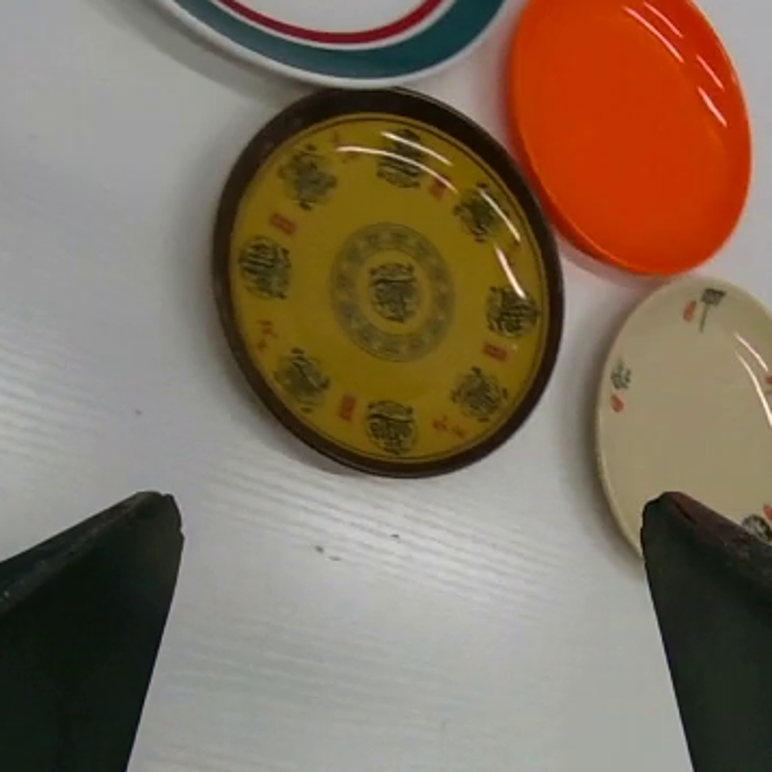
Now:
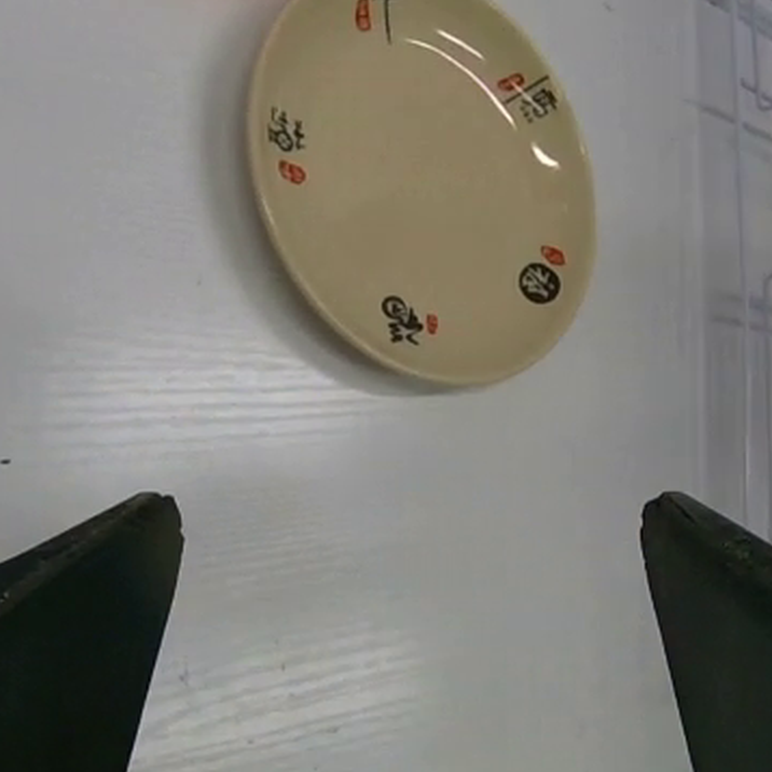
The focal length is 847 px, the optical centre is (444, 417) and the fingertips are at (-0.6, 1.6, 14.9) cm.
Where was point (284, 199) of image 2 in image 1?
[608, 417]
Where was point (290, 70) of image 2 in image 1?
[635, 336]
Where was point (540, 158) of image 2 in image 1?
out of view
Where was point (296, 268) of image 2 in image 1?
[604, 467]
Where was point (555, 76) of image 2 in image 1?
out of view
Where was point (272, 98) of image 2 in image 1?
[620, 351]
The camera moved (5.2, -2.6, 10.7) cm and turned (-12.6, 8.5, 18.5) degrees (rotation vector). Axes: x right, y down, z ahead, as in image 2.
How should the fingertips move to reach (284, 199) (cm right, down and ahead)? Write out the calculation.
Same point in image 1: (608, 417)
Lens distortion: small
With the camera's turn undone = (608, 417) rotated by (12.6, -8.5, -18.5) degrees = (446, 199)
Parallax in x = 446 - 284 = 162 px
Pixels from centre = 446 - 444 = 2 px
Depth = (focal length * move right - pixels from centre * move ahead) / parallax = (847 * 5.2 - 2 * 10.7) / 162 = (4404.4 - 21.4) / 162 = 4383 / 162 = 27.1 cm
Right of the camera = (x - centre x) * depth / focal length = (284 - 444) * 27.1 / 847 = -5.1 cm
Down from the camera = (y - centre y) * depth / focal length = (199 - 417) * 27.1 / 847 = -7.0 cm
Offset = (right, down, depth) - fingertips = (-5.1, -7.0, 27.1) - (-0.6, 1.6, 14.9) = (-4.5, -8.6, 12.2) cm
Is that point where the fingertips would close? no
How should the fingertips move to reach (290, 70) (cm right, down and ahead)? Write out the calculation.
Same point in image 1: (635, 336)
Lens distortion: small
With the camera's turn undone = (635, 336) rotated by (12.6, -8.5, -18.5) degrees = (447, 108)
Parallax in x = 447 - 290 = 157 px
Pixels from centre = 447 - 444 = 3 px
Depth = (focal length * move right - pixels from centre * move ahead) / parallax = (847 * 5.2 - 3 * 10.7) / 157 = (4404.4 - 32.1) / 157 = 4372.3 / 157 = 27.8 cm
Right of the camera = (x - centre x) * depth / focal length = (290 - 444) * 27.8 / 847 = -5.1 cm
Down from the camera = (y - centre y) * depth / focal length = (70 - 417) * 27.8 / 847 = -11.4 cm
Offset = (right, down, depth) - fingertips = (-5.1, -11.4, 27.8) - (-0.6, 1.6, 14.9) = (-4.5, -13.0, 12.9) cm
Is that point where the fingertips would close? no
